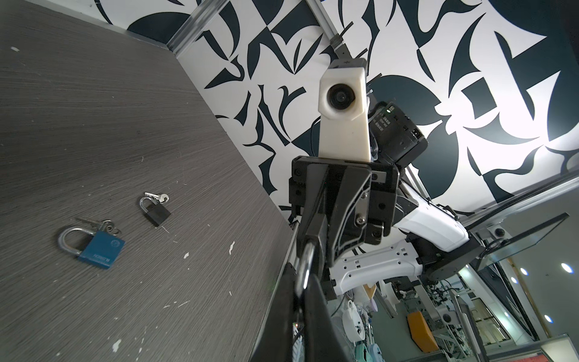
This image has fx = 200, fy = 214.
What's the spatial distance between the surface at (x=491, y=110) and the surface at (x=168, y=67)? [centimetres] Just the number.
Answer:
96.0
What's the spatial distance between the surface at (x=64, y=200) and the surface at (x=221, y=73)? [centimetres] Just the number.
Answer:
57.7
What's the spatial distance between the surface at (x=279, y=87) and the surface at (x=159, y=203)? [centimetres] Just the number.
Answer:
49.7
